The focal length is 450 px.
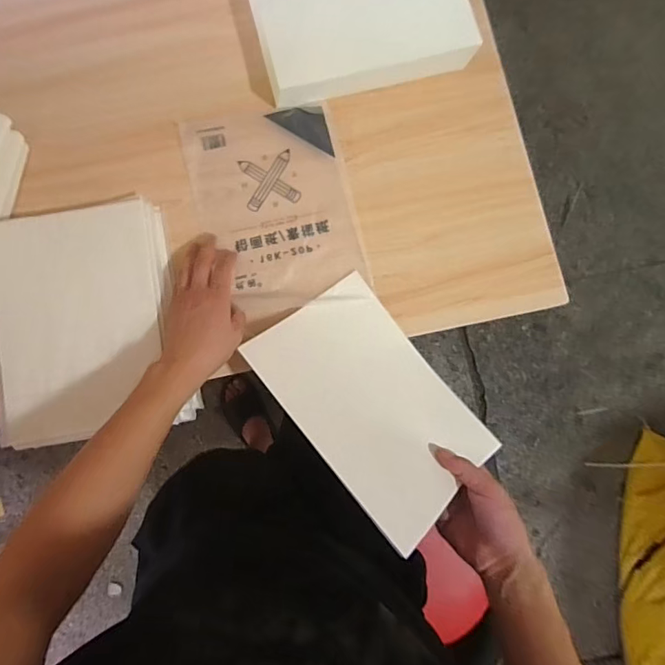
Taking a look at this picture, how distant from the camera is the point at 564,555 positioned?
153.9 centimetres

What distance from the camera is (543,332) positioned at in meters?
1.50

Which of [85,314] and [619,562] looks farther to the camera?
[619,562]

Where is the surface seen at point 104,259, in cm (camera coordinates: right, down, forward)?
(-27.3, -8.8, 48.6)

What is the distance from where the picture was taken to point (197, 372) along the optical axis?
455mm

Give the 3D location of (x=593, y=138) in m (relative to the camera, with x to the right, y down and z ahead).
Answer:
(0.832, -0.653, 1.559)

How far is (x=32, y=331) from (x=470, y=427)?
20.40 inches

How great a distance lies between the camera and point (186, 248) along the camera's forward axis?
528mm

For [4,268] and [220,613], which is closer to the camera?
[220,613]

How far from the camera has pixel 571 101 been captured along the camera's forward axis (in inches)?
60.94

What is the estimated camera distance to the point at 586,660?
1502 millimetres

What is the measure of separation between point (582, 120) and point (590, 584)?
4.681ft

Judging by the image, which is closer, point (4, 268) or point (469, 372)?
point (4, 268)

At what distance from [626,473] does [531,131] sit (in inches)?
42.28

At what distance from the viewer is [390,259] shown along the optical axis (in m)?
0.59

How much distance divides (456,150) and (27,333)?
0.59 metres

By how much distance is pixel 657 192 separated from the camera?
1572 millimetres

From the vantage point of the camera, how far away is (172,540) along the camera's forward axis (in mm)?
547

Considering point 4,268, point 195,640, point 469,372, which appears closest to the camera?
point 195,640

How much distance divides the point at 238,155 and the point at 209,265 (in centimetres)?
16.3

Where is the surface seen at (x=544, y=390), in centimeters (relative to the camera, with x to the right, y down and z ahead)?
(62.2, 15.9, 150.9)

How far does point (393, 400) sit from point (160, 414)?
0.883 ft

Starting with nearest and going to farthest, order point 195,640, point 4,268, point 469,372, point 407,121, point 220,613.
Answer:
point 195,640 → point 220,613 → point 4,268 → point 407,121 → point 469,372
